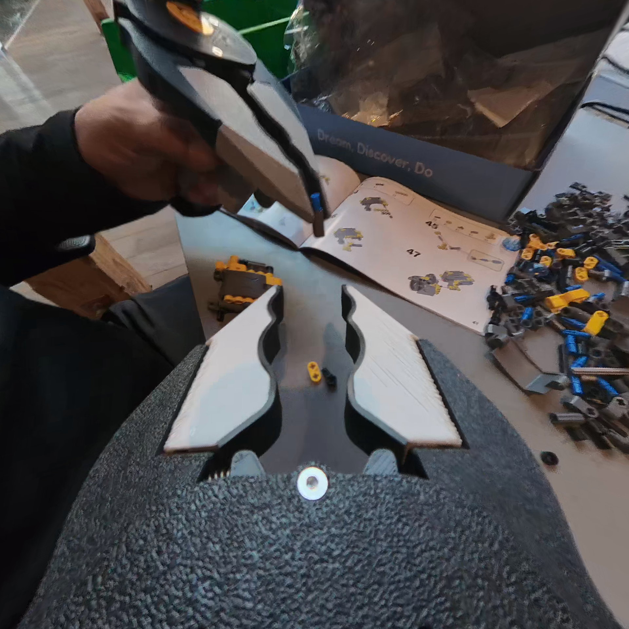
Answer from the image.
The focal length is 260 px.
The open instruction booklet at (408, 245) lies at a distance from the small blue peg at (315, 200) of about 144 millimetres.
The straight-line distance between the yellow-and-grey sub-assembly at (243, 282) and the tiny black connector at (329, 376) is 107 millimetres.
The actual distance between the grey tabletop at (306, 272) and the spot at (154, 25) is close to 176 millimetres.
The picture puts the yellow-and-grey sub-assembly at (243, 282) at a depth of 226 millimetres.
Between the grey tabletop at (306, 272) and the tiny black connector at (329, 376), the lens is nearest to the tiny black connector.
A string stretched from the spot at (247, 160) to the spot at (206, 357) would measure 107 millimetres.
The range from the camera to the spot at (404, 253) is 253 millimetres.
